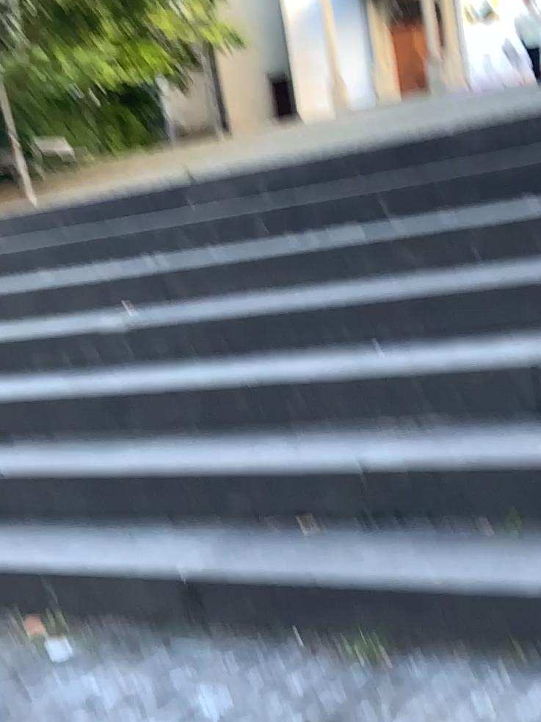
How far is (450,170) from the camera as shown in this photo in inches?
168

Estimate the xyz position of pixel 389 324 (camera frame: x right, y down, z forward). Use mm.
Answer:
(356, -109, 3483)

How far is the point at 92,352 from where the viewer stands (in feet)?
13.9

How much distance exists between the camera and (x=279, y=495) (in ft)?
9.81

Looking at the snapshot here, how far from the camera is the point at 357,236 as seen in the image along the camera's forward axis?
410cm

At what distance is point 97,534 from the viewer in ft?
10.6

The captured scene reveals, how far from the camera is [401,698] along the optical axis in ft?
7.34

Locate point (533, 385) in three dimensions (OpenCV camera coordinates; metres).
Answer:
(0.65, 0.06, 2.89)

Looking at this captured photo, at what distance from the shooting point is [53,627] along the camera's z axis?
3019 mm

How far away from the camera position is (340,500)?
2855mm

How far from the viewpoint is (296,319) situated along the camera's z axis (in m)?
3.78

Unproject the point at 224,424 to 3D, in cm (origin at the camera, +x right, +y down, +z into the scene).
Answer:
(-13, 18, 342)
